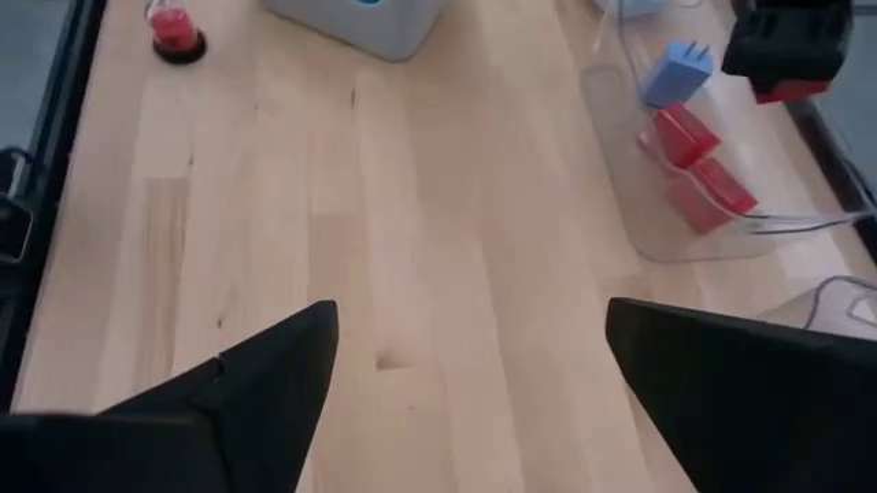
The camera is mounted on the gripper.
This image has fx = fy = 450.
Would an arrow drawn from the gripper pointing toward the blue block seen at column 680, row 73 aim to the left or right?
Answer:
right
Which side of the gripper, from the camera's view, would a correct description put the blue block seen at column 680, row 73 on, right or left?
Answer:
right
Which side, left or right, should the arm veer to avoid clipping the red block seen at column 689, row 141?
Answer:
left
